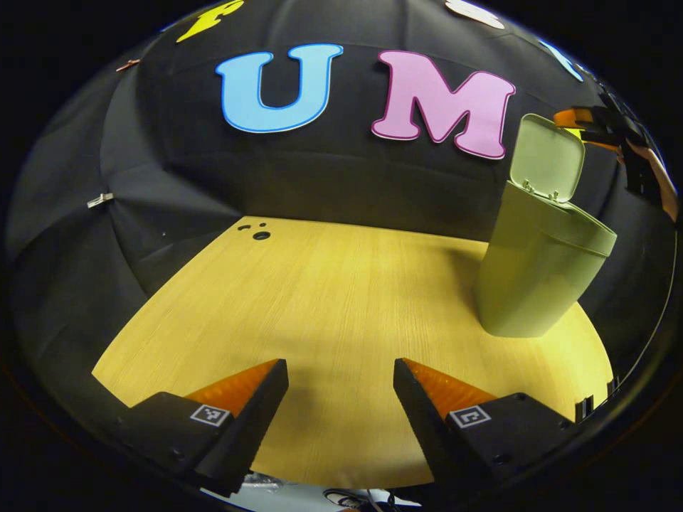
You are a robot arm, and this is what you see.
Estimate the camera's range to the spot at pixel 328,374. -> 303 mm
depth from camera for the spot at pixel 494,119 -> 379 mm
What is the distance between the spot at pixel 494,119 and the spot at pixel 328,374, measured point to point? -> 724 mm
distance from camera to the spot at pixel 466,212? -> 607 mm
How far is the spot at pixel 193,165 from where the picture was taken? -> 589 mm
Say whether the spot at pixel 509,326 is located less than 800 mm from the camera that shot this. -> yes
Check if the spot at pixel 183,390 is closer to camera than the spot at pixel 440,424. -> no
